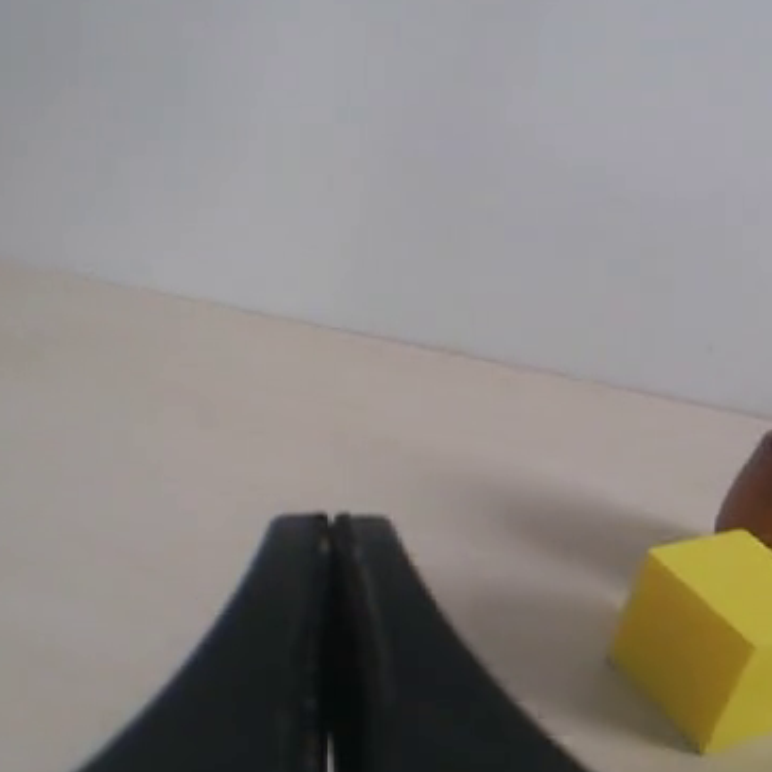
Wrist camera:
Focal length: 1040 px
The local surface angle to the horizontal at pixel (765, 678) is 88°.
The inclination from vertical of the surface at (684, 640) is 0°.
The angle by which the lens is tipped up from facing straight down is 62°.
